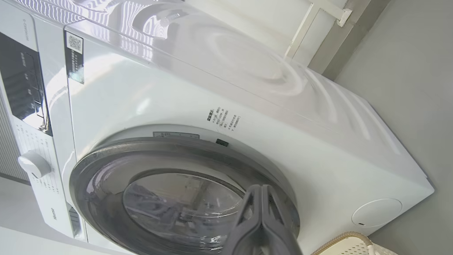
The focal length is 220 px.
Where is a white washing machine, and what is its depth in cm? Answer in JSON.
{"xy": [168, 116], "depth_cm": 32.4}
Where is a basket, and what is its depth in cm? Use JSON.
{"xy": [349, 251], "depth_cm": 50.5}
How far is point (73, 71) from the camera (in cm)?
28.8
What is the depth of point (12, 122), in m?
0.362
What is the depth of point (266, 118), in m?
0.325
